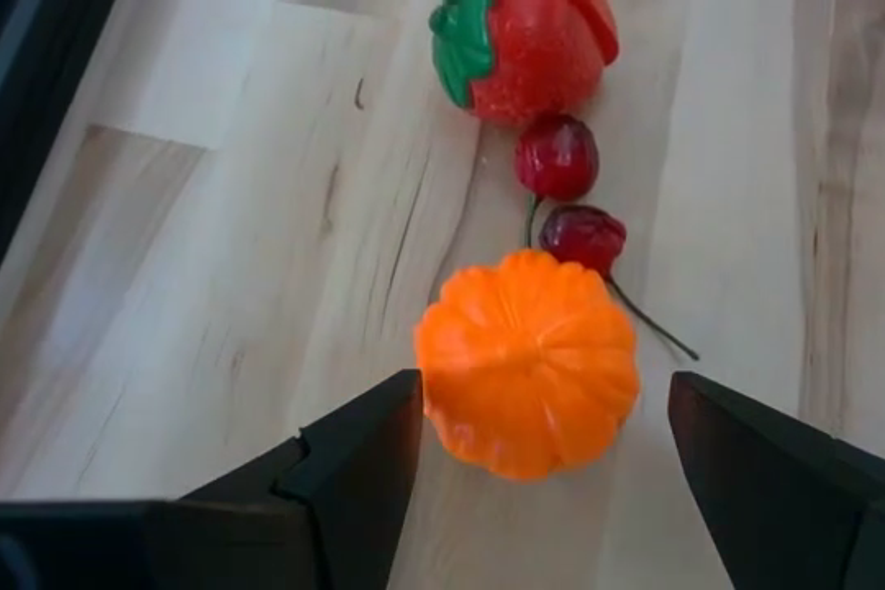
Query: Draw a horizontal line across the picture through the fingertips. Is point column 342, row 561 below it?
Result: Yes.
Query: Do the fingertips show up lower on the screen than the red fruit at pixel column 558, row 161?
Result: Yes.
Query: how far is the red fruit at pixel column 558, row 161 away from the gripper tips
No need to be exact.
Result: 6 cm, roughly.
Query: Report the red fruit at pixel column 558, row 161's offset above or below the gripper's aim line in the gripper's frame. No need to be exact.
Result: The gripper's vertical error to the red fruit at pixel column 558, row 161, expressed in its own frame, is 4 cm up.
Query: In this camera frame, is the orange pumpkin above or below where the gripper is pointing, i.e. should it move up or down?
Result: It has to go up to point at the orange pumpkin.
